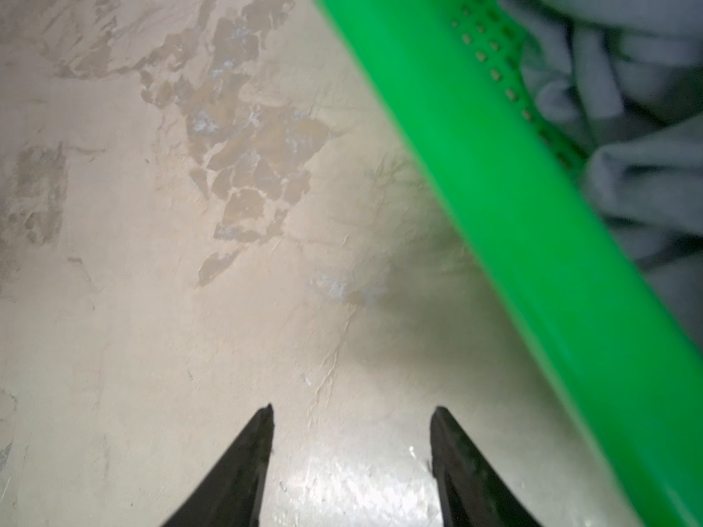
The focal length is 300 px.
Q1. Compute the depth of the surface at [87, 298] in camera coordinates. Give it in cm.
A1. 21.4 cm.

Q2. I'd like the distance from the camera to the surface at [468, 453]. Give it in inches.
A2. Its depth is about 2.9 in.

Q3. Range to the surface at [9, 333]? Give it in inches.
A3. The camera is 9.5 in from the surface at [9, 333].

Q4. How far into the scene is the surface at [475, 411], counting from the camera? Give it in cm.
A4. About 12.8 cm from the camera.

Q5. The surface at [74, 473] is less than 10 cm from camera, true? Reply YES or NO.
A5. NO

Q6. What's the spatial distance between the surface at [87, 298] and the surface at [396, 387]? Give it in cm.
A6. The distance is about 22.7 cm.

